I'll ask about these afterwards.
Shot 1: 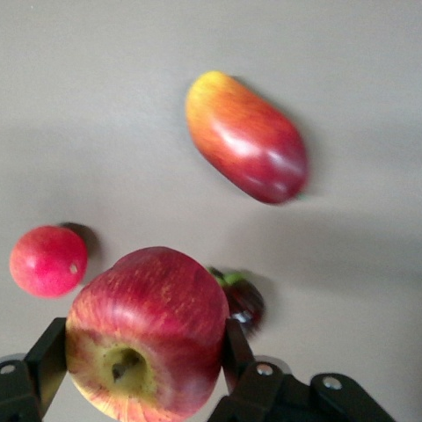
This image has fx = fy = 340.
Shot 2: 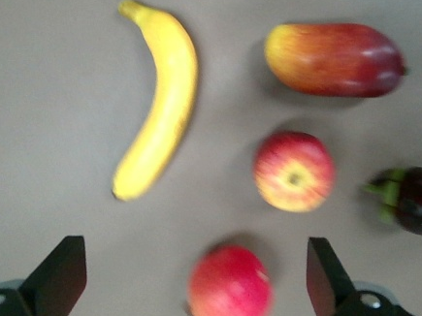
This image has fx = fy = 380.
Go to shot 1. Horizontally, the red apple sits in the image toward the left.
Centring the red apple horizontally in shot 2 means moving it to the left.
